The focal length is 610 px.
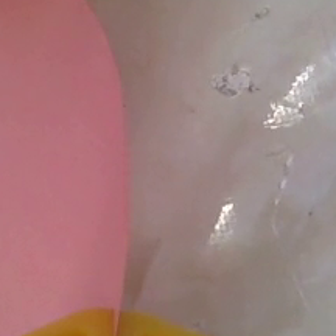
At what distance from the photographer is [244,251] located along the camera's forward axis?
13.4 centimetres

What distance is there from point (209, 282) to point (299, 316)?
19mm

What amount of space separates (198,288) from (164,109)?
0.039m

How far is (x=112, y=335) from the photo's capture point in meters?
0.083

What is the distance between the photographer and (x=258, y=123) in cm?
13.3

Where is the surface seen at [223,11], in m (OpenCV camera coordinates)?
(0.012, -0.035, 0.135)

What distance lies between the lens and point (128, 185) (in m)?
0.136

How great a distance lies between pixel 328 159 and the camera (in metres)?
0.131

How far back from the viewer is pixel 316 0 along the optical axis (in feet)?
0.431

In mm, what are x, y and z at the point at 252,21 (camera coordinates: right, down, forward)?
(18, -32, 133)

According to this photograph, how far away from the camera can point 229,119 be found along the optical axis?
5.28 inches

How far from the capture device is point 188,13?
0.136 meters

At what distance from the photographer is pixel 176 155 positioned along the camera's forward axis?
0.136 metres

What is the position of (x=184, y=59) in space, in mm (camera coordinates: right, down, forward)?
(3, -24, 136)
